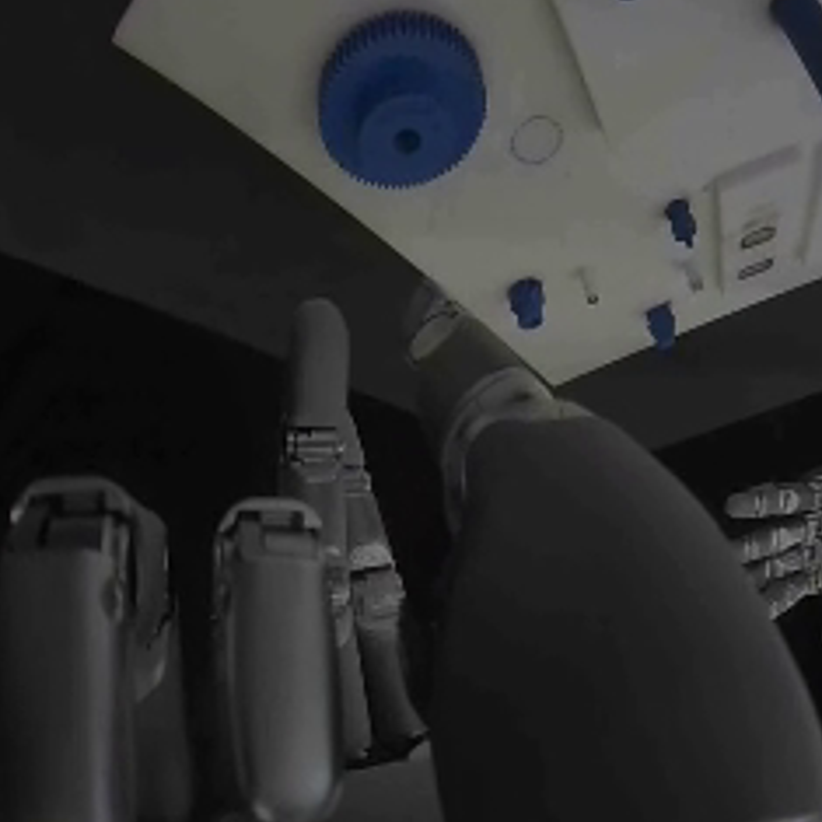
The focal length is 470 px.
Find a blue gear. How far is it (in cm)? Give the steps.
Pixel: (400, 99)
Edge pixels: (402, 12), (402, 187)
Size in the image = 187 - 12 = 175 px
Actual size ≈ 5.2 cm
Depth = focal length · actual size / size in the image = 470 · 5.2 / 175 = 14.0 cm
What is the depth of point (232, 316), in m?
0.25
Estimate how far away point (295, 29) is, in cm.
11.7
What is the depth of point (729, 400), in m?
0.56
